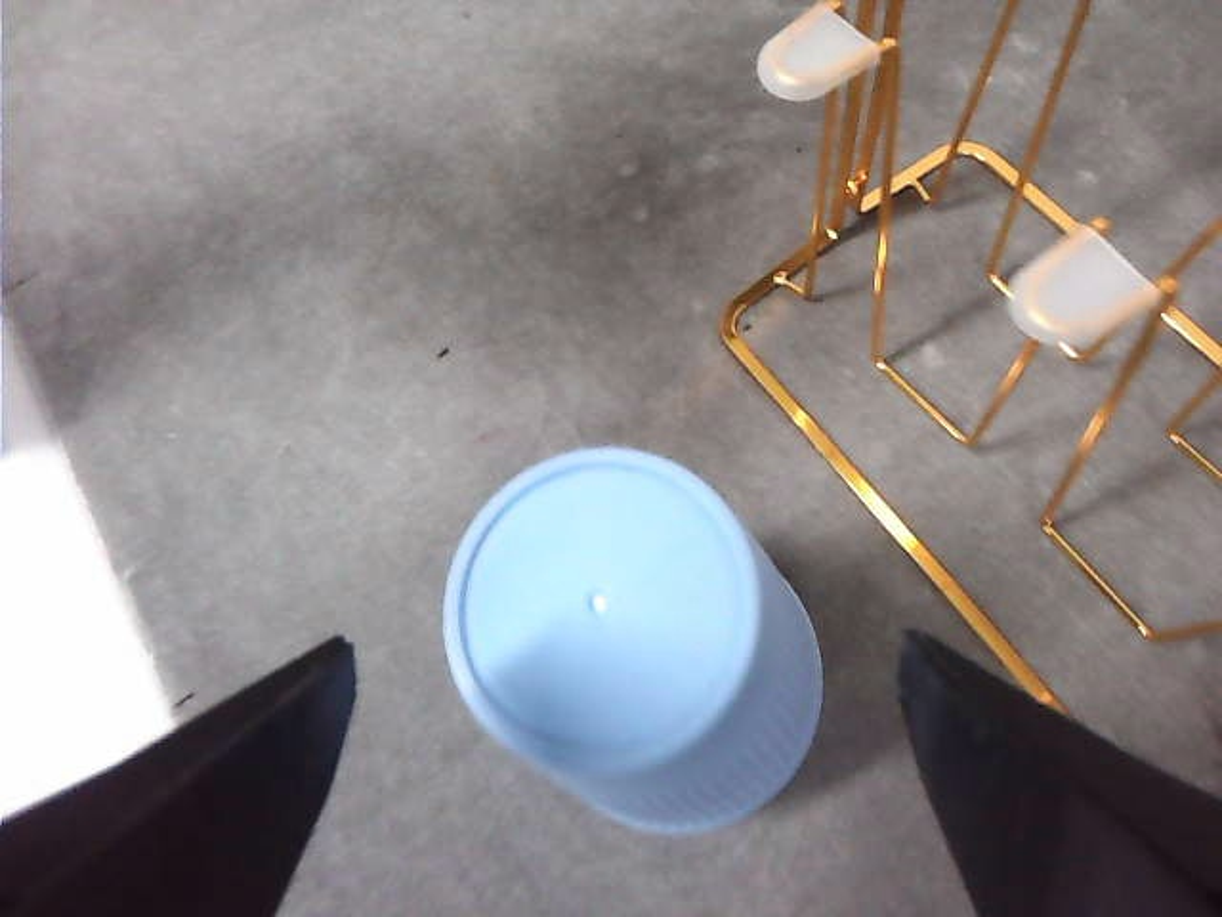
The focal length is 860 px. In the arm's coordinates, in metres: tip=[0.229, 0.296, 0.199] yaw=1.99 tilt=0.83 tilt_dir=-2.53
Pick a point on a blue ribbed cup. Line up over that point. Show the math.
Blue ribbed cup: at (634, 650)
Spot straight below the gripper: (671, 705)
Offset right in the picture ≈ -0.007 m
Offset up in the picture ≈ 0.010 m
Picture right, in the arm's axes = (cos(yaw), sin(yaw)) = (cos(1.99), sin(1.99)) = (-0.407, 0.913)
Picture up, in the arm's axes = (-sin(yaw), cos(yaw)) = (-0.913, -0.407)
Move = offset right * picture right + offset up * picture up = -0.007 * (-0.407, 0.913) + 0.010 * (-0.913, -0.407) = (-0.006, -0.010) m
Target = tip + move = (0.229, 0.296) + (-0.006, -0.010) = (0.223, 0.286) m
Length of the move = sqrt((-0.006)^2 + (-0.010)^2) = 0.012 m
Lined up before the move (within 0.02 m)? 0.012 < 0.02, so yes
